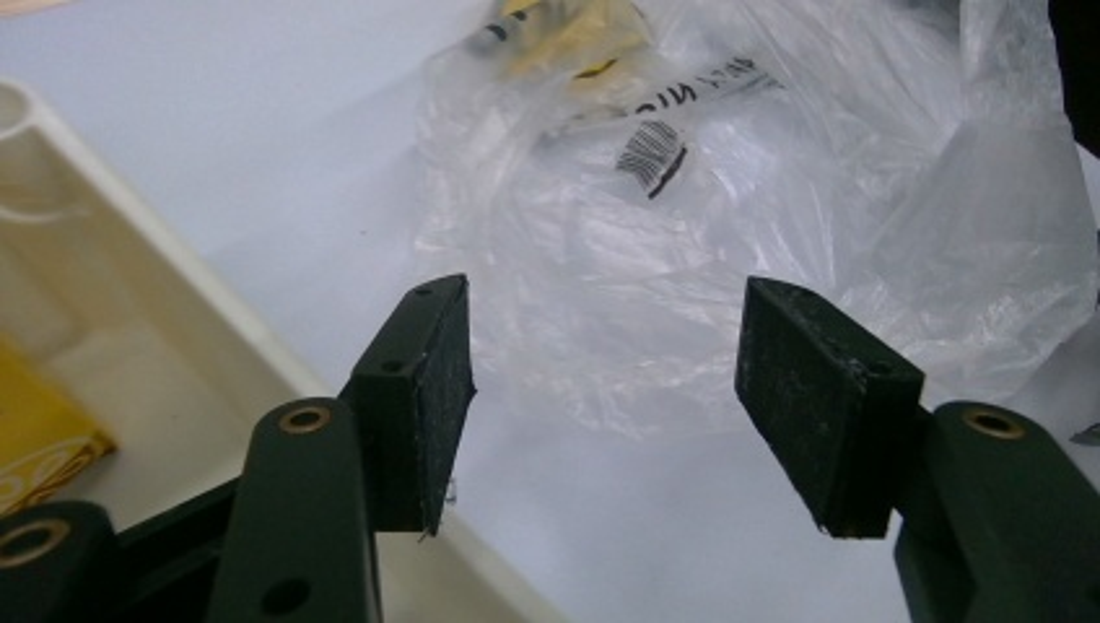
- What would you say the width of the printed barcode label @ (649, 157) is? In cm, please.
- 2.5cm
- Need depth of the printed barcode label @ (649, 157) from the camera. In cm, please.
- 25.6cm
